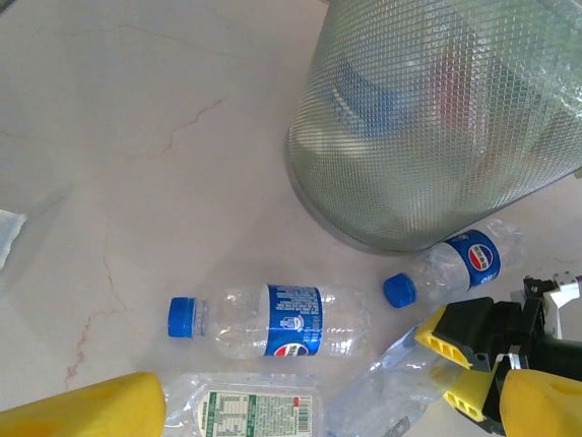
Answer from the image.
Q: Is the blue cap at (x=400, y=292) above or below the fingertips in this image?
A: The blue cap at (x=400, y=292) appears above the fingertips in the image.
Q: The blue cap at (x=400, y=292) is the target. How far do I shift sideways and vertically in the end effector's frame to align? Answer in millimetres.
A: Shift 67mm right and 131mm down.
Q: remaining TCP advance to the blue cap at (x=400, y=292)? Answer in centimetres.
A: 24.8cm ahead.
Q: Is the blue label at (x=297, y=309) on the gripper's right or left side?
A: The blue label at (x=297, y=309)? left.
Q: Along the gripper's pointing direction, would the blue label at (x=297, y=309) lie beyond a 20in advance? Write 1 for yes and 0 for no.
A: 0
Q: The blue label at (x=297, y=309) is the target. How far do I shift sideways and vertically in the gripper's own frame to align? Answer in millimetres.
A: Shift 24mm left and 103mm down.
